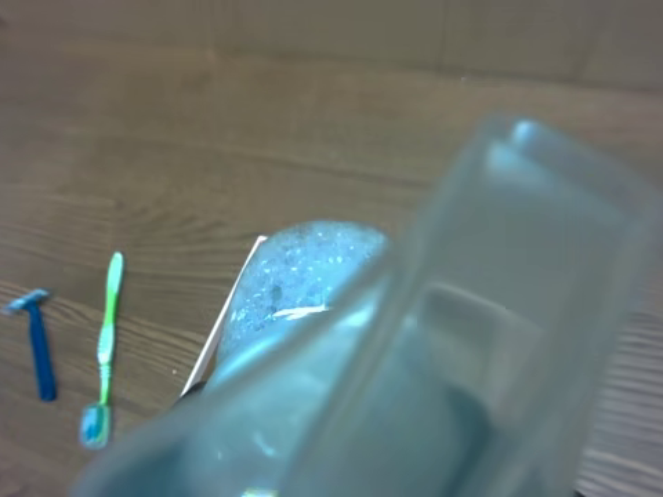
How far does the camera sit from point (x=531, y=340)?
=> Roughly 368 millimetres
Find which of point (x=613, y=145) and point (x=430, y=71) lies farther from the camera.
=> Point (x=430, y=71)
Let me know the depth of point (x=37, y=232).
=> Roughly 498 millimetres
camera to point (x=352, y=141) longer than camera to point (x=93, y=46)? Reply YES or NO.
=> NO
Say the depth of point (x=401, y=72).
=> Roughly 531 millimetres
